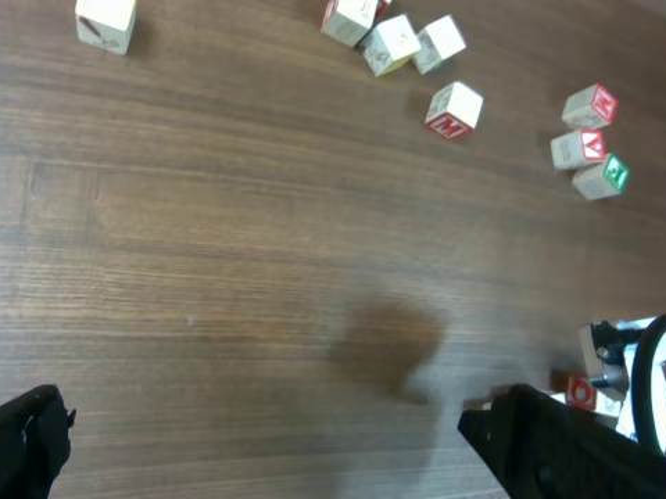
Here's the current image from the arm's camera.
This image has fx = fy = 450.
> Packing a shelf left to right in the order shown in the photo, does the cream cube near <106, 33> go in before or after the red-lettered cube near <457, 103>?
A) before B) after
A)
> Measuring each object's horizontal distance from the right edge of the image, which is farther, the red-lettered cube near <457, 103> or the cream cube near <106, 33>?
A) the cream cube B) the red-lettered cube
A)
